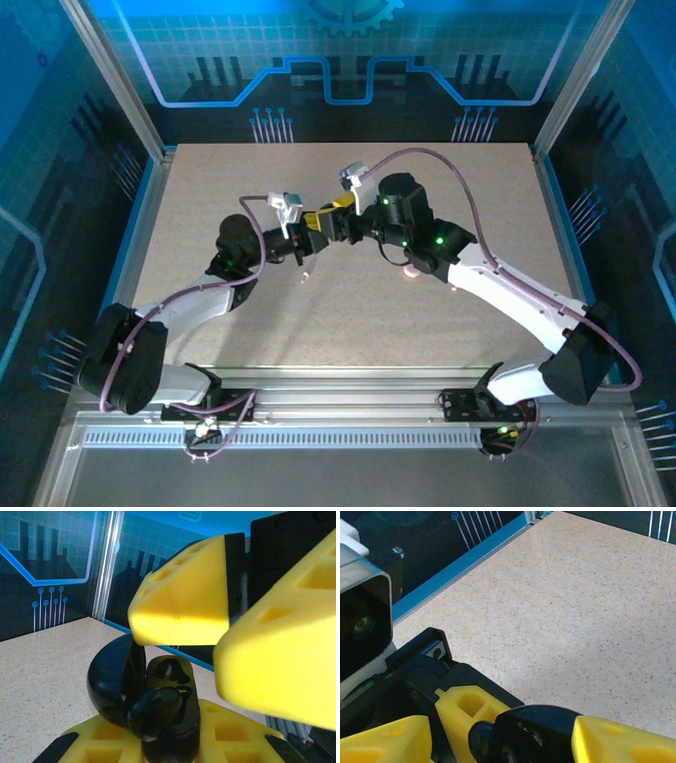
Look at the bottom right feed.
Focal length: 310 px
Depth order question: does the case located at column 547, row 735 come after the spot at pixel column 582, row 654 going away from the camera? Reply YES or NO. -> NO
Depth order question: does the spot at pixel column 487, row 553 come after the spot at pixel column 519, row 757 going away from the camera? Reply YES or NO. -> YES
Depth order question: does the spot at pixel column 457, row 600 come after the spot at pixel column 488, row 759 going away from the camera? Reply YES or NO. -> YES
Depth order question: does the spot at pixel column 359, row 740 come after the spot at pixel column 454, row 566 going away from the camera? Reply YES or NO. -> NO
